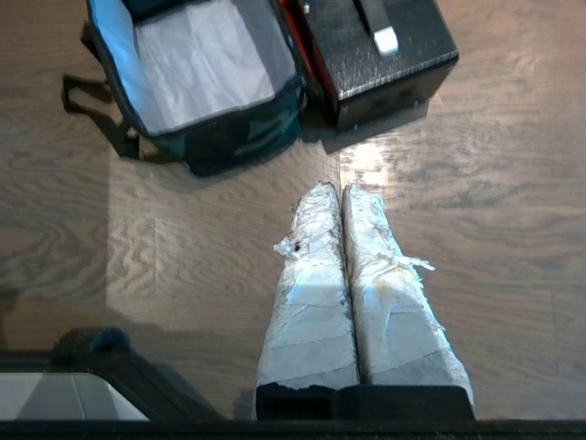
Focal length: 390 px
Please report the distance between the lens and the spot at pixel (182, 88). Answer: approx. 63.3 cm
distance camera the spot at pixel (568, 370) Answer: approx. 55.1 cm
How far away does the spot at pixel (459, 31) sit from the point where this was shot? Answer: approx. 60.9 cm
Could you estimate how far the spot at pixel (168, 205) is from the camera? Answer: approx. 62.1 cm
